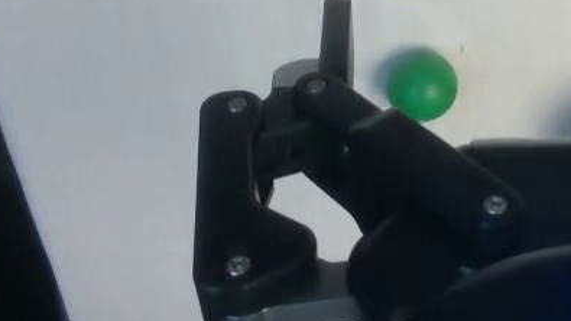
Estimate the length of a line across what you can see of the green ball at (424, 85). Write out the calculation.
True span ~ 4.2 cm
Endpoints: (393, 65), (451, 103)
Span in the image = sqrt((451 - 393)**2 + (103 - 65)**2) = 69 px
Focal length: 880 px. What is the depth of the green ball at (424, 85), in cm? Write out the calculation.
Depth = focal length * true span / span in the image = 880 * 4.2 / 69 = 53.6 cm
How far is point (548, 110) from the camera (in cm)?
59.1
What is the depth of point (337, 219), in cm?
64.0
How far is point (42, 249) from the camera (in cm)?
63.8
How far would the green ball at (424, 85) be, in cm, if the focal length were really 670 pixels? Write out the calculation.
Depth = focal length * true span / span in the image = 670 * 4.2 / 69 = 40.8 cm
